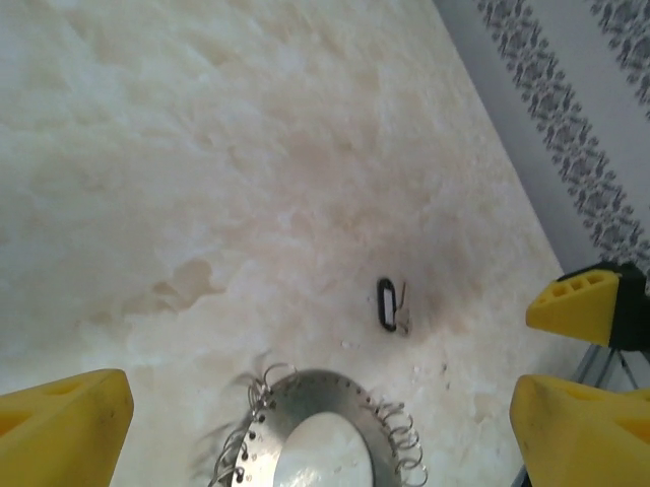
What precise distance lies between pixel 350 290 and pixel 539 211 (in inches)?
20.65

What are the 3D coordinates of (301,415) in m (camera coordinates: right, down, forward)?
(-0.011, 0.111, 0.262)

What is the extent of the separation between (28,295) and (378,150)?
0.33 m

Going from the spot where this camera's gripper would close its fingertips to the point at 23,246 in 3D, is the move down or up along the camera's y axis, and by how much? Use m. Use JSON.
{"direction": "up", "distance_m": 0.035}

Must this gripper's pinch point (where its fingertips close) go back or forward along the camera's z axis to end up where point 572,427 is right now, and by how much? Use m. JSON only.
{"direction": "back", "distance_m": 0.020}

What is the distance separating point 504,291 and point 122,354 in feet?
1.43

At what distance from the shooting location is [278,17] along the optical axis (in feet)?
1.29

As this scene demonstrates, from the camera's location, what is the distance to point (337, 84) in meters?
0.42

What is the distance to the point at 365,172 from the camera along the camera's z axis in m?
0.40

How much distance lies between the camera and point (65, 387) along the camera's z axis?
83 mm

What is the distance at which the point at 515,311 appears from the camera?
0.49 meters

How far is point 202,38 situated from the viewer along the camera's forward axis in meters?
0.32

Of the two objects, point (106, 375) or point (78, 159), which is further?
point (78, 159)

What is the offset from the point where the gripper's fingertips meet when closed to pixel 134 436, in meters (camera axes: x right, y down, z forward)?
(-0.094, 0.063, 0.108)

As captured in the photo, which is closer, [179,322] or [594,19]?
[179,322]

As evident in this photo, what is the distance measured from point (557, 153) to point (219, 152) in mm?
604

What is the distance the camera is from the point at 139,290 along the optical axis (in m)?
0.23

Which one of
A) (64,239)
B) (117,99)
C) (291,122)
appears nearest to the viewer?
(64,239)

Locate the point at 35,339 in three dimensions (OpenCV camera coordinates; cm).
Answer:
(-13.6, 4.4, 19.0)

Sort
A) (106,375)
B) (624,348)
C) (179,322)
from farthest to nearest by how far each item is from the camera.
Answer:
(624,348) → (179,322) → (106,375)

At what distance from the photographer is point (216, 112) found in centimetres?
30.6

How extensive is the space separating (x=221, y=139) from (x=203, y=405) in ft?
0.61

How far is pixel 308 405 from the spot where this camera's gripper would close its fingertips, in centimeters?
18.7

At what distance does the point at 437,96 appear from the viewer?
0.56 meters

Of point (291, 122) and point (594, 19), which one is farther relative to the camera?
point (594, 19)

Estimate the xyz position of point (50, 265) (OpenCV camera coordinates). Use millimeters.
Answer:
(-138, 9, 204)

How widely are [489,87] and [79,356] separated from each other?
0.75 m
